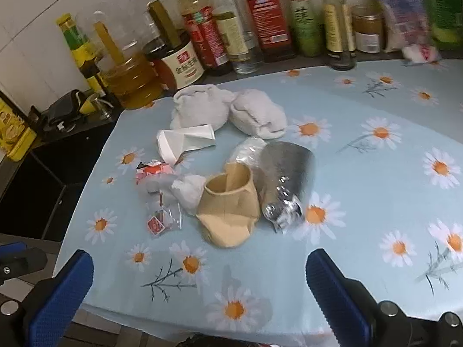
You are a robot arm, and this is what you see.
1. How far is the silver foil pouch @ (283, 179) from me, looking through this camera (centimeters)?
About 24.9 cm.
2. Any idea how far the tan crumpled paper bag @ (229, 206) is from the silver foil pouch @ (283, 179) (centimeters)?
About 5.9 cm.
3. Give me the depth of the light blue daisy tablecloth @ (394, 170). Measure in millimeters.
About 254 mm.
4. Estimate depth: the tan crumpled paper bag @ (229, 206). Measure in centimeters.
About 24.9 cm.
